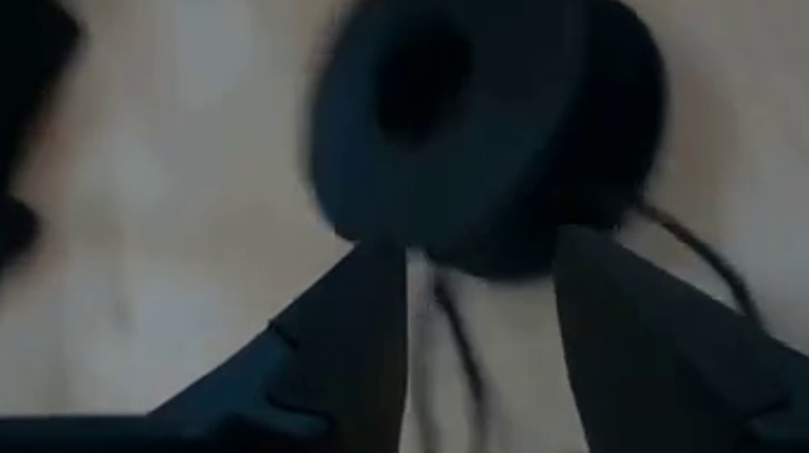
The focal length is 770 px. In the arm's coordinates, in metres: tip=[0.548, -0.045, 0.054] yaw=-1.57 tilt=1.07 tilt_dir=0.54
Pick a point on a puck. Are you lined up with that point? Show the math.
Puck: pixel (470, 104)
Going straight down, the gripper lands at: (634, 309)
Gap right in the picture ≈ -0.008 m
Gap up in the picture ≈ 0.031 m
Picture right, in the arm's axes = (cos(yaw), sin(yaw)) = (cos(-1.57), sin(-1.57)) = (0.001, -1.000)
Picture up, in the arm's axes = (-sin(yaw), cos(yaw)) = (1.000, 0.001)
Move = gap right · picture right + gap up · picture up = -0.008 · (0.001, -1.000) + 0.031 · (1.000, 0.001) = (0.031, 0.008) m
Target = tip + move = (0.548, -0.045) + (0.031, 0.008) = (0.579, -0.037) m
Distance to move = √(0.031² + 0.008²) = 0.032 m
Lined up (within 0.02 m)? 0.032 ≥ 0.02, so no
